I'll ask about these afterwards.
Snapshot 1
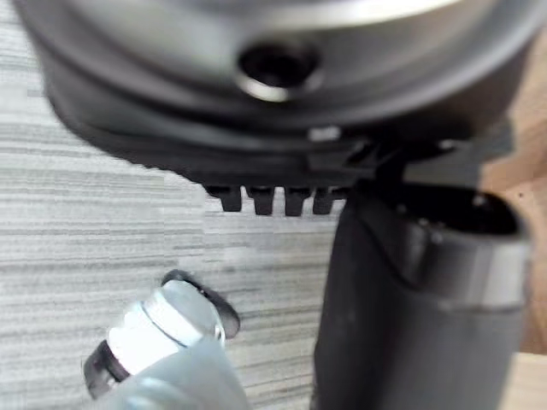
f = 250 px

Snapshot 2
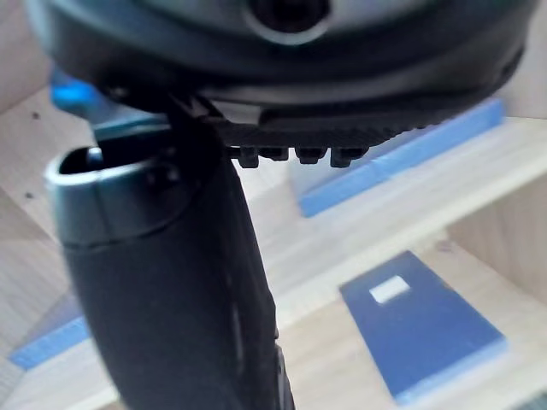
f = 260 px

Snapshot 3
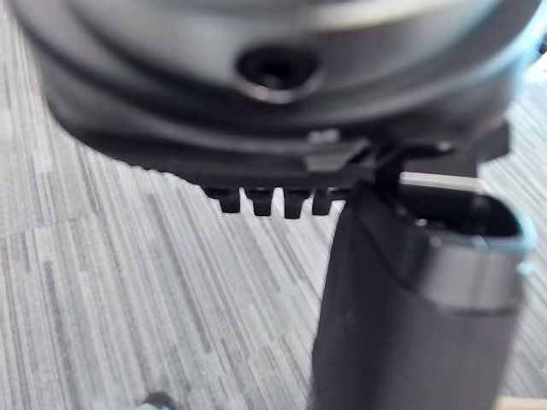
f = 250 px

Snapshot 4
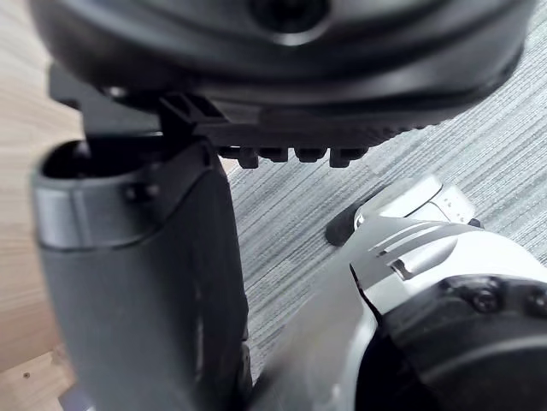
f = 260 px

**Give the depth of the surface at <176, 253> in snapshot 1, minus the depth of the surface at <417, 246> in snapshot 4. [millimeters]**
444

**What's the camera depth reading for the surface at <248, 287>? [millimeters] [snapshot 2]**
67

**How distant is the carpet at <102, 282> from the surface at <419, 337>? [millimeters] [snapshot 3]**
683

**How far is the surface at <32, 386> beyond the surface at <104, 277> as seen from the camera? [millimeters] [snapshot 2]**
278

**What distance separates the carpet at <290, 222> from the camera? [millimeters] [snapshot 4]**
616

